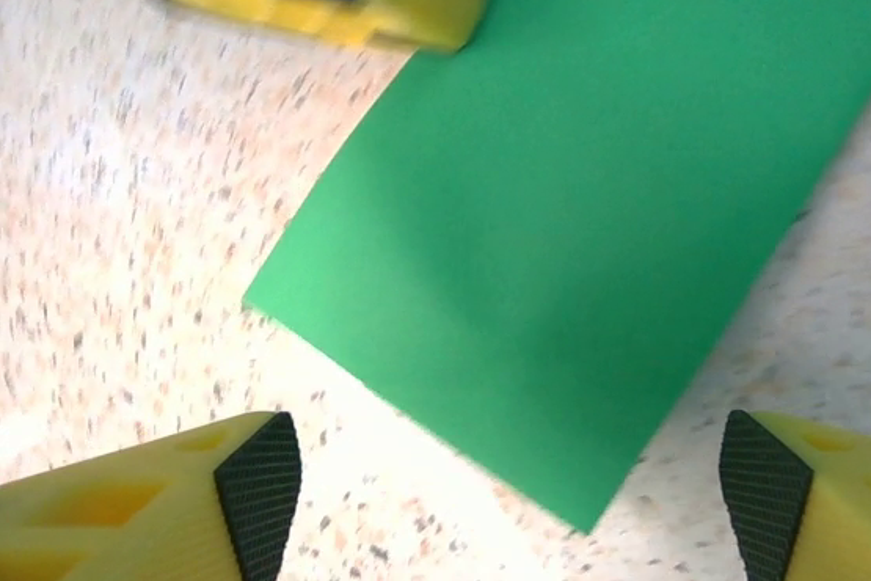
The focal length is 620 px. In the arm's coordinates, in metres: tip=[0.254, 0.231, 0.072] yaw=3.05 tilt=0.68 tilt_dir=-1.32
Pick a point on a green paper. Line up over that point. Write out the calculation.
Green paper: pixel (528, 247)
Where the gripper would land: (567, 402)
Gap right in the picture ~ -0.008 m
Gap up in the picture ~ 0.035 m
Picture right, in the arm's axes = (cos(yaw), sin(yaw)) = (cos(3.05), sin(3.05)) = (-0.996, 0.091)
Picture up, in the arm's axes = (-sin(yaw), cos(yaw)) = (-0.091, -0.996)
Move = gap right * picture right + gap up * picture up = -0.008 * (-0.996, 0.091) + 0.035 * (-0.091, -0.996) = (0.005, -0.036) m
Goal = tip + move = (0.254, 0.231) + (0.005, -0.036) = (0.259, 0.195) m
Distance to move = sqrt(0.005**2 + (-0.036)**2) = 0.036 m
Lined up before the move (within 0.02 m)? 0.036 >= 0.02, so no
